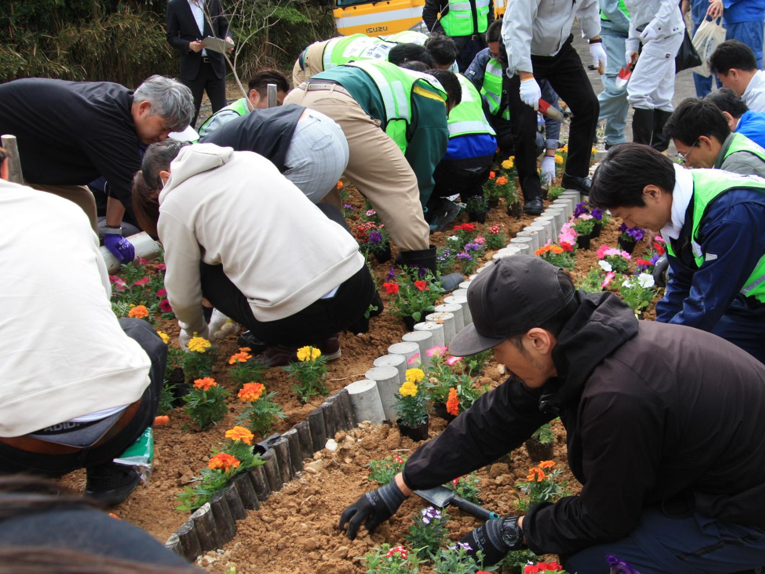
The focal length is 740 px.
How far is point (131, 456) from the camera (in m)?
2.775
